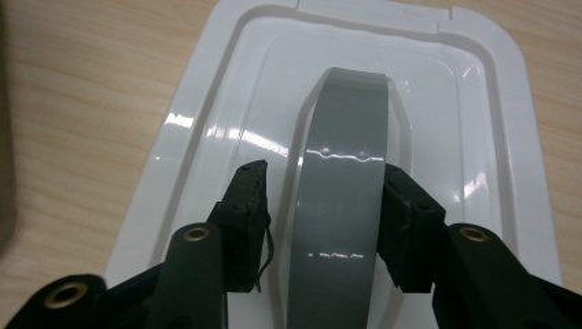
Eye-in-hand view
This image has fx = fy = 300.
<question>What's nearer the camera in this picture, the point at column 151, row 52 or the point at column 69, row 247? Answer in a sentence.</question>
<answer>Looking at the point at column 151, row 52 and the point at column 69, row 247, the camera sits closer to the point at column 69, row 247.</answer>
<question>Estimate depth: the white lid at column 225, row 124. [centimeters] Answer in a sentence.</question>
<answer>From the lens, the white lid at column 225, row 124 is about 14.9 cm away.</answer>
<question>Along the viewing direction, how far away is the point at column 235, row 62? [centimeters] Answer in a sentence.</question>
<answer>The point at column 235, row 62 lies at roughly 16.3 cm from the camera.</answer>
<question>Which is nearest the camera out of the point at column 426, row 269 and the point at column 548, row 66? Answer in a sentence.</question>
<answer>Of the point at column 548, row 66 and the point at column 426, row 269, the one nearer the lens is the point at column 426, row 269.</answer>
